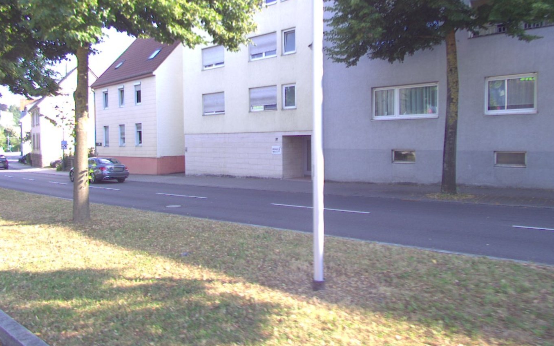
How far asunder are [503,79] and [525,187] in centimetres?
371

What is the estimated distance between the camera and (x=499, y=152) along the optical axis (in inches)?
582

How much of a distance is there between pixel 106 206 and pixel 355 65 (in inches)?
404

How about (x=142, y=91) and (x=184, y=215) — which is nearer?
(x=184, y=215)

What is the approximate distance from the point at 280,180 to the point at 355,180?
4164 mm

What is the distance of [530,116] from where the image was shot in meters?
14.0

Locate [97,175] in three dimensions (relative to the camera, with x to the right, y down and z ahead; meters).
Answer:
(-9.76, 0.12, 21.61)

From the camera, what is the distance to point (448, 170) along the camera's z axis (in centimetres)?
1572

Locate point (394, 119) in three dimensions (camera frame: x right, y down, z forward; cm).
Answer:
(476, -211, 1682)

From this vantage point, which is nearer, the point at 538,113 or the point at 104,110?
the point at 538,113

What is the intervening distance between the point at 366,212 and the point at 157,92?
66.8 ft

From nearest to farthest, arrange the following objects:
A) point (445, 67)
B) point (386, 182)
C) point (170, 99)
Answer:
point (445, 67) → point (386, 182) → point (170, 99)

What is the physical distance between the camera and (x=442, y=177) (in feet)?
52.0

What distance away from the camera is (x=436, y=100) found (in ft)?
53.1

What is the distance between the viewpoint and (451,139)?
51.1 ft

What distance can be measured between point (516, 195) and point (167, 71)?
871 inches

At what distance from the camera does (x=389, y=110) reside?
57.1 ft

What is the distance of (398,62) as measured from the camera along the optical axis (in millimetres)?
16505

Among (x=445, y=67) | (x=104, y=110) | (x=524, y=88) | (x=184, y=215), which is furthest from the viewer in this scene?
(x=104, y=110)

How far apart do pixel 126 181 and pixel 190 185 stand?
4470 millimetres

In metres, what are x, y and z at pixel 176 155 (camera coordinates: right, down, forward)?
(-7.12, -1.23, 28.36)

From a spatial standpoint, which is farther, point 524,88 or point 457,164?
point 524,88

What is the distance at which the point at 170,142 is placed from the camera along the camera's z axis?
27982 millimetres
